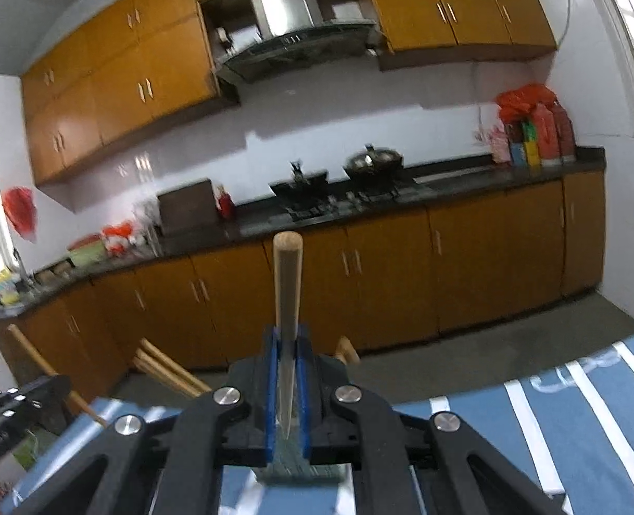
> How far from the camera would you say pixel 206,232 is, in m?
1.73 meters
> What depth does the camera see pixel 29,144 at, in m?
1.54 meters
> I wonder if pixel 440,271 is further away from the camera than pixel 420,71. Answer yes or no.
no
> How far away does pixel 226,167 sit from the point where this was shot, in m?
1.90 meters
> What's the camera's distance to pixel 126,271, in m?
1.53 meters
